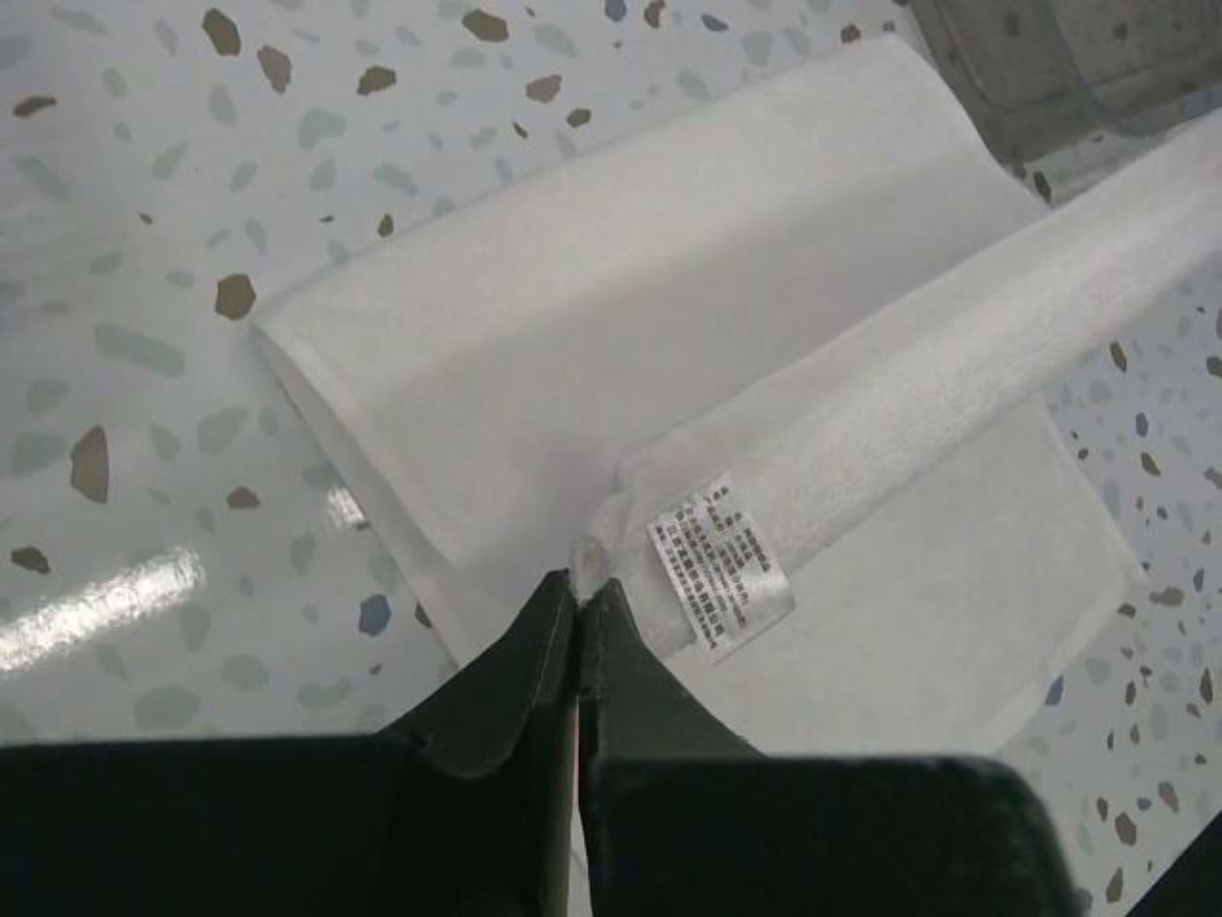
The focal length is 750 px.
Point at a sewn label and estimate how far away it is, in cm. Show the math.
Position in the image: (728, 577)
Edge pixels: (682, 503), (757, 634)
Apparent span = sqrt((757 - 682)^2 + (634 - 503)^2) = 151 px
Actual span: about 3.1 cm
Depth = focal length * actual span / apparent span = 750 * 3.1 / 151 = 15.4 cm
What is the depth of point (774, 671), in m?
0.34
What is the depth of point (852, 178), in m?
0.39
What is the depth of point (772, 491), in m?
0.16
